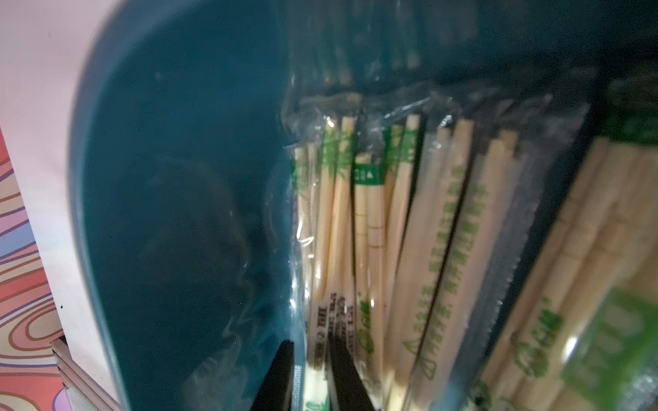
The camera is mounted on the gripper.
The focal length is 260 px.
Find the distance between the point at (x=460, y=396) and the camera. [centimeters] The camera is 8.6 centimeters from the point at (x=460, y=396).
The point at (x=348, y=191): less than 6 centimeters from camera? No
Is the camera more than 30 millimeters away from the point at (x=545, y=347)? Yes
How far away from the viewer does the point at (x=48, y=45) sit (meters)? Its depth is about 0.166 meters.
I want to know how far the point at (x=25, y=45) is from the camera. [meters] Approximately 0.180 meters.
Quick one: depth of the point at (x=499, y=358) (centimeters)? Roughly 7.6 centimeters.
